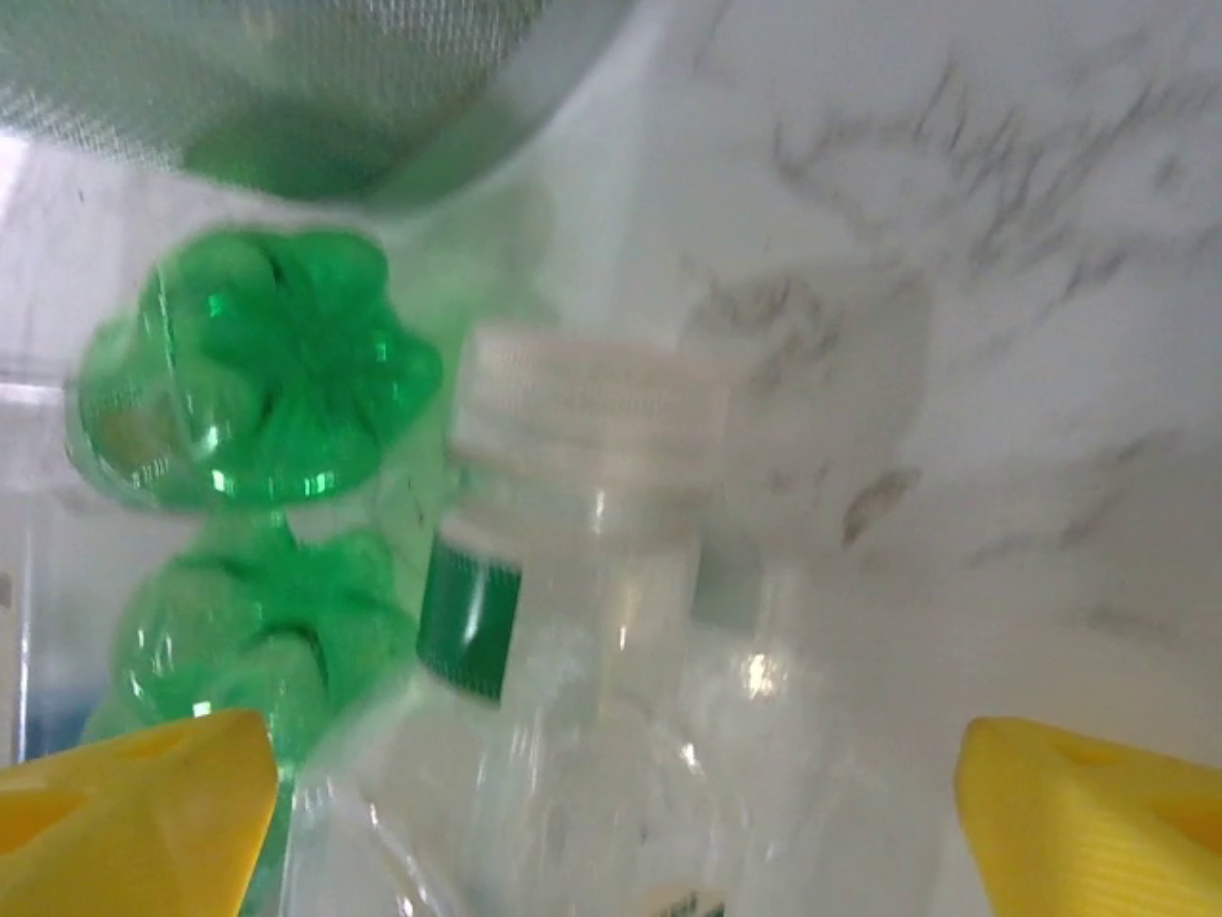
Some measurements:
Q: distance between the green plastic bottle located at (x=260, y=381) and the white cap located at (x=566, y=405)?
0.077 m
I'd like to know the width of the green plastic bottle located at (x=260, y=381).
0.056 m
